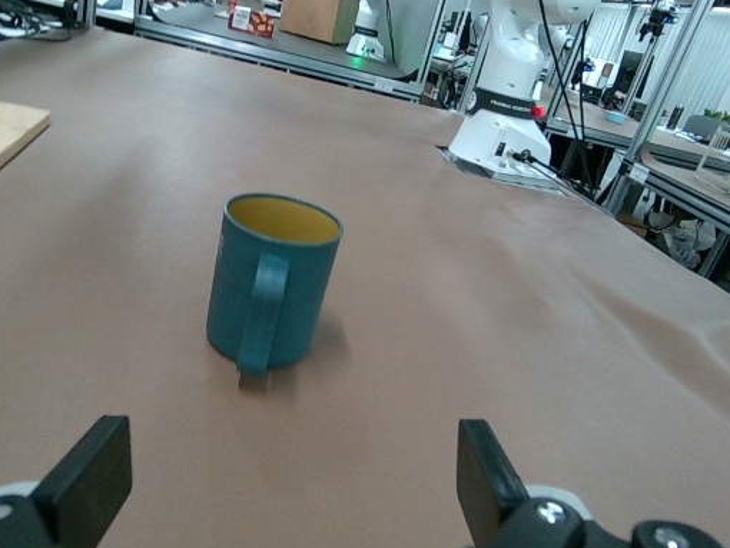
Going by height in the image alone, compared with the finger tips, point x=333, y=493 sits lower.
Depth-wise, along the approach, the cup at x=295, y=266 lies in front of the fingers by 18 cm.
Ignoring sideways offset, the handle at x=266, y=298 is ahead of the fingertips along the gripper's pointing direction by 17 cm.
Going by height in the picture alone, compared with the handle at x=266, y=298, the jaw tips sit lower.
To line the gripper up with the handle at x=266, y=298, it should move 3 cm to the left and 0 cm up.
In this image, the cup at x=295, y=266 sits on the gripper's left.
